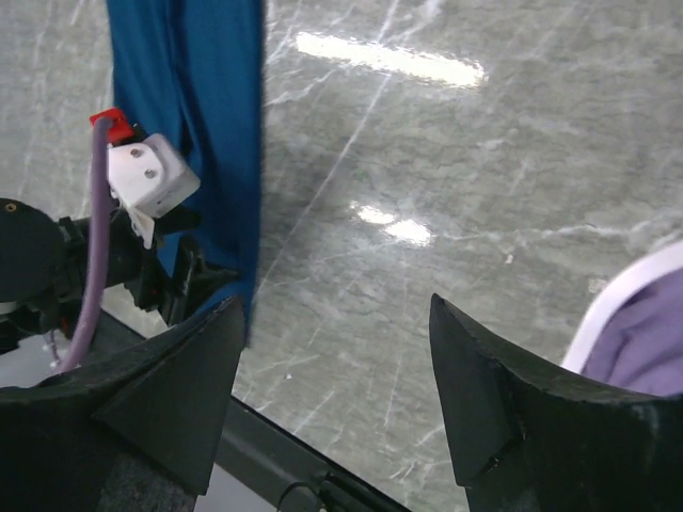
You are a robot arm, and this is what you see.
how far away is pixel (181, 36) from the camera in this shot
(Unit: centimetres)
About 39.5 centimetres from the camera.

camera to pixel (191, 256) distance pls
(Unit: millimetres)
Somewhere near 307 millimetres.

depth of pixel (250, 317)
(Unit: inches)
It's roughly 17.9 inches from the lens.

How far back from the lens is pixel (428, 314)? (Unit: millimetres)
350 millimetres from the camera.

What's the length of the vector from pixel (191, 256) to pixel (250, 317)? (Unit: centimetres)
~16.2 centimetres

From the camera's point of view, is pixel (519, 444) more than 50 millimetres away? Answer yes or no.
Yes

